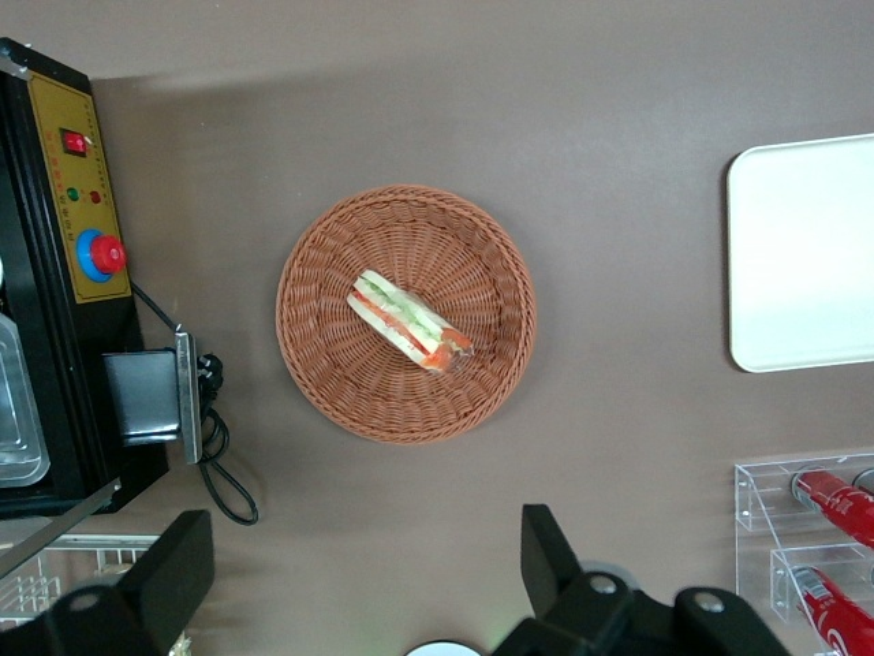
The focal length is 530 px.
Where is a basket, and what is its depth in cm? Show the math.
Location: (429, 239)
Edge pixels: (276, 315), (534, 315)
Size in pixels = 534 - 276 = 258 px
Actual size ≈ 29.1 cm
Distance from the camera = focal length · actual size / size in pixels = 530 · 29.1 / 258 = 59.8 cm
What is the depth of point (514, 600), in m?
0.712
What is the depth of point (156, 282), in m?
0.654
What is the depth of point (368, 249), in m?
0.631
